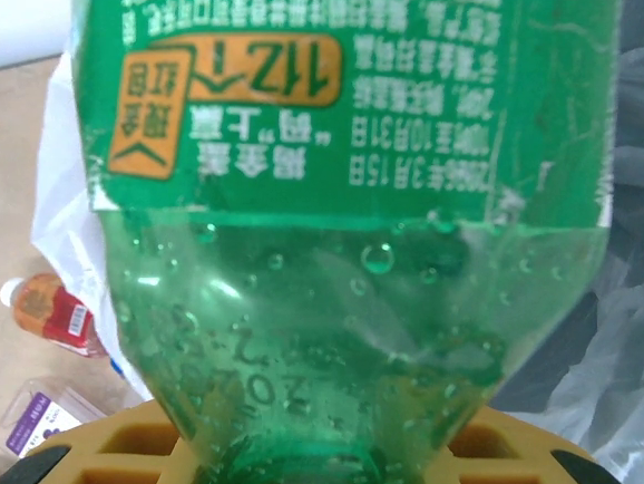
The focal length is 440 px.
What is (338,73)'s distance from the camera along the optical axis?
0.042 metres

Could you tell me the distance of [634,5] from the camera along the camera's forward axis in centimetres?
17.2

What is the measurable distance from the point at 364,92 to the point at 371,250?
15 mm

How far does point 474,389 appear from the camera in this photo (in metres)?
0.052

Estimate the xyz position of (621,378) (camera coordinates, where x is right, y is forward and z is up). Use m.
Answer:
(0.086, 0.129, -0.039)

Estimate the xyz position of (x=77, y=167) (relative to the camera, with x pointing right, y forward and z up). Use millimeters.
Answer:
(-84, 148, 26)

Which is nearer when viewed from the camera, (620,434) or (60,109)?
(620,434)

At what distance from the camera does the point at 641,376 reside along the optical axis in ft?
0.410

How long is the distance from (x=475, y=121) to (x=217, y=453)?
1.90 inches

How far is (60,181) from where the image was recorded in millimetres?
145

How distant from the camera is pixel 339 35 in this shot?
4.1 centimetres

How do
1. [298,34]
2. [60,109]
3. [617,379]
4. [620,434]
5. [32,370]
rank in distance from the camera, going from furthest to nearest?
[32,370] → [60,109] → [617,379] → [620,434] → [298,34]

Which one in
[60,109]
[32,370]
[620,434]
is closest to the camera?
[620,434]

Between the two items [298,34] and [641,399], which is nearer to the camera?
[298,34]

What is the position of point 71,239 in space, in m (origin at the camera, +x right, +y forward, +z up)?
(-0.081, 0.139, 0.001)

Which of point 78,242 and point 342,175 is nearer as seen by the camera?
point 342,175

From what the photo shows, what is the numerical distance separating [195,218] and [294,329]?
16mm

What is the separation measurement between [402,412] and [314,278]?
2.0 cm

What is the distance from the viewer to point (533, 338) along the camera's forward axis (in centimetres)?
5.4

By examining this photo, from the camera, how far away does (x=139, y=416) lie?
67 mm

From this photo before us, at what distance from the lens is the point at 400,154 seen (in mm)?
43

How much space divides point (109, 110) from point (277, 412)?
3.9cm

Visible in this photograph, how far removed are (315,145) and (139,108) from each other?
2.0 cm
